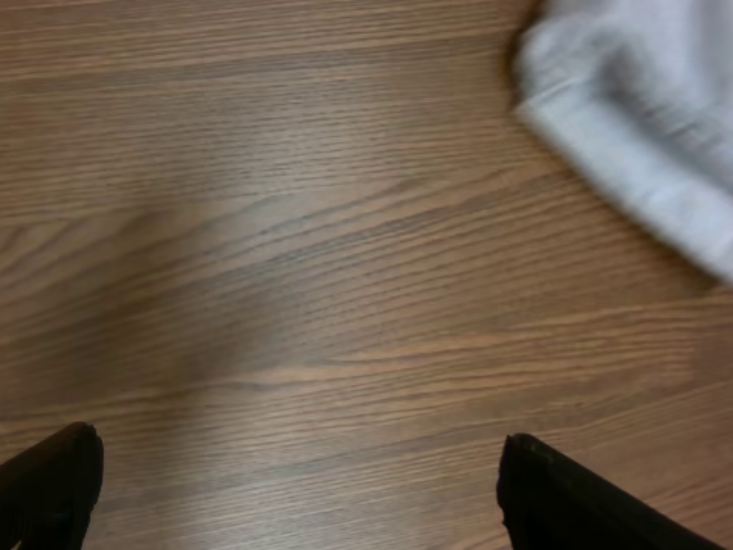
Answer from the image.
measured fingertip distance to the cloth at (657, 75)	0.38 metres.
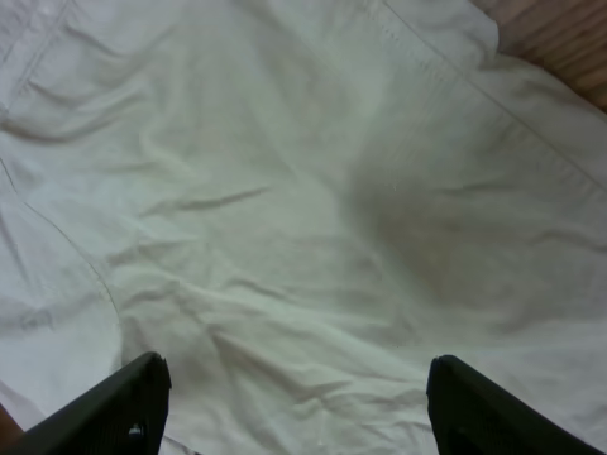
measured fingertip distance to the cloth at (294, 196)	0.16 metres.
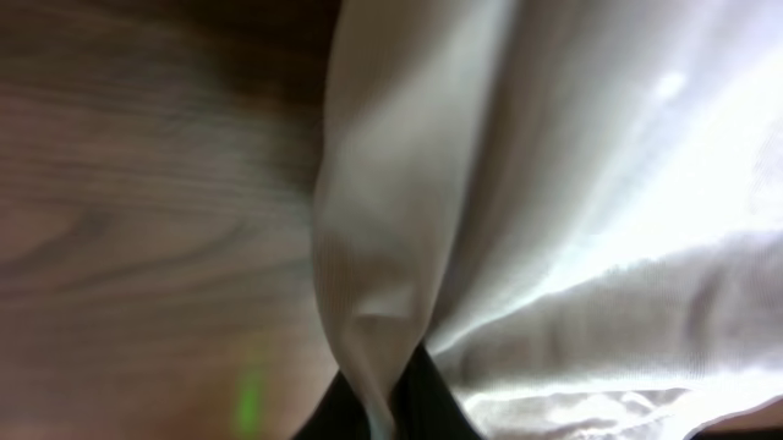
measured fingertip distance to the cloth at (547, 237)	0.05 metres.
